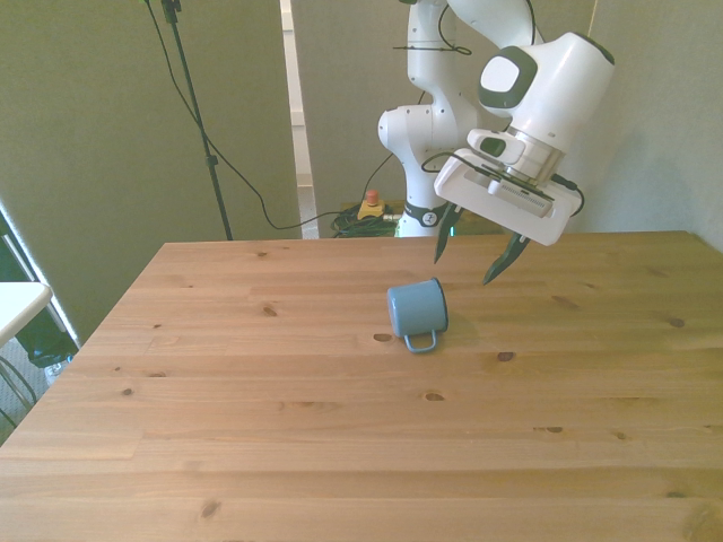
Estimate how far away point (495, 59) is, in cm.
61.6
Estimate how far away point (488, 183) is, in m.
0.625
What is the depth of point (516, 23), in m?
0.723
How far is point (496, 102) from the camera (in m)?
0.613
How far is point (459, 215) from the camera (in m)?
0.653
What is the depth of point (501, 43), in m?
0.752
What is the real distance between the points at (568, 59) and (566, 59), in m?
0.003
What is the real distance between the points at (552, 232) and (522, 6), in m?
0.377
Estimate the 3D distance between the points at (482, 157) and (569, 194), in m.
0.142
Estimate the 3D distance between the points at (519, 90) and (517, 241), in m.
0.208
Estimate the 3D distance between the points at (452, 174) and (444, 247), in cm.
11.4
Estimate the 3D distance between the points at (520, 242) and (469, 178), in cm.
12.6
